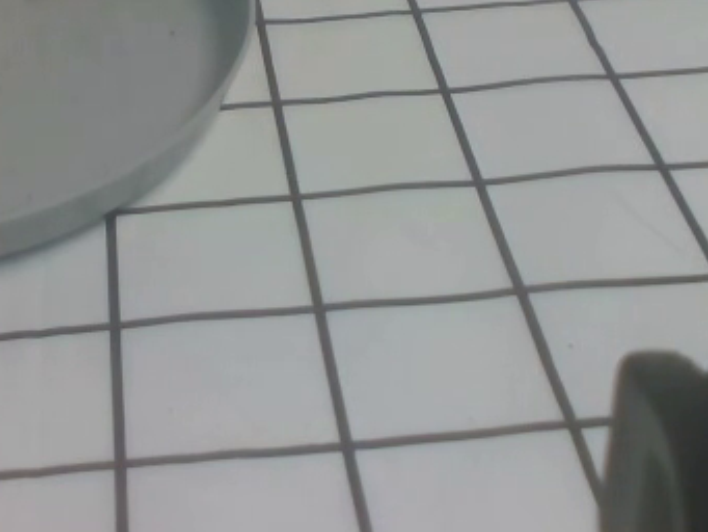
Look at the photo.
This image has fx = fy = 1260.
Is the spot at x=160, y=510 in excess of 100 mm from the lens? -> Yes.
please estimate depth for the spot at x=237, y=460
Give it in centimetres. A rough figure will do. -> 27 cm.
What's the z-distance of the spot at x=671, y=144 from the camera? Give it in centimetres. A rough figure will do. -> 36 cm.
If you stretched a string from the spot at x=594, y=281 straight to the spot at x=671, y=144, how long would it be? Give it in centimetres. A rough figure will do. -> 6 cm.
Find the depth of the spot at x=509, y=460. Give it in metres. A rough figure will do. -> 0.28 m.
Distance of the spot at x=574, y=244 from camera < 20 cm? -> No.
